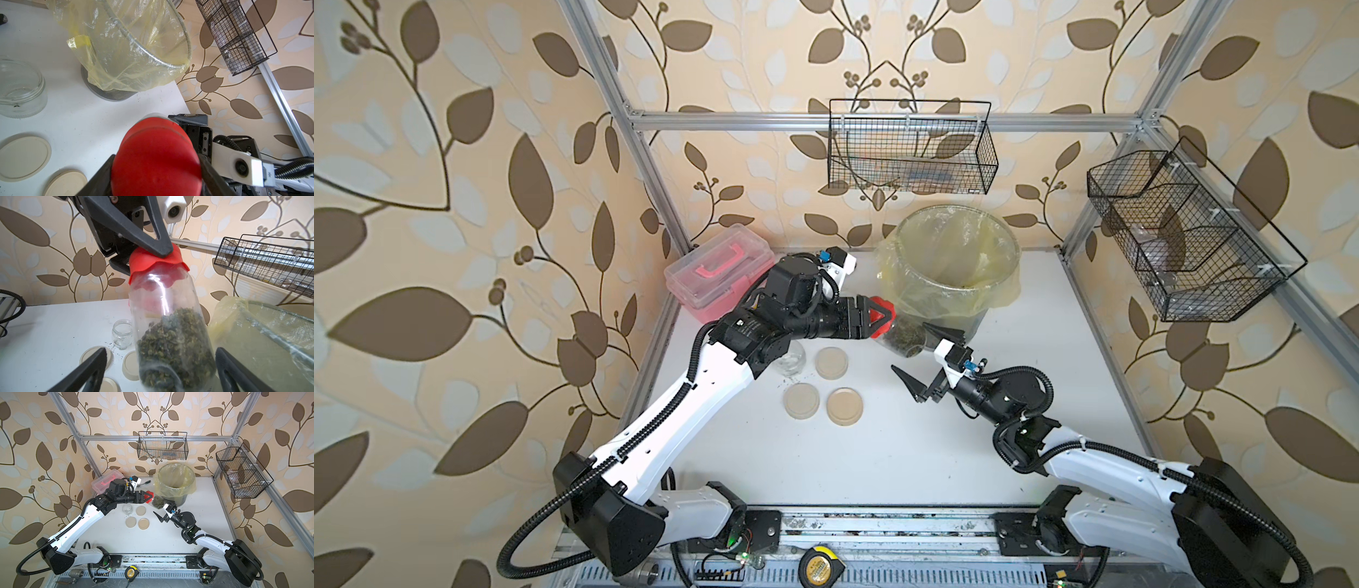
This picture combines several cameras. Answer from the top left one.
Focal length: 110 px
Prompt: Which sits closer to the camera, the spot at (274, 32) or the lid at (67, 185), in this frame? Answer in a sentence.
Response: That's the lid at (67, 185).

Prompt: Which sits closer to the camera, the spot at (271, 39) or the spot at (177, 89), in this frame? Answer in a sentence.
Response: That's the spot at (271, 39).

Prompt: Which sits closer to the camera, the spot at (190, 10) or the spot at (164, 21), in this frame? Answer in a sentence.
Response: That's the spot at (164, 21).

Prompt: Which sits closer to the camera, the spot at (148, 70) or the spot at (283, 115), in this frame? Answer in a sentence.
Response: That's the spot at (148, 70).

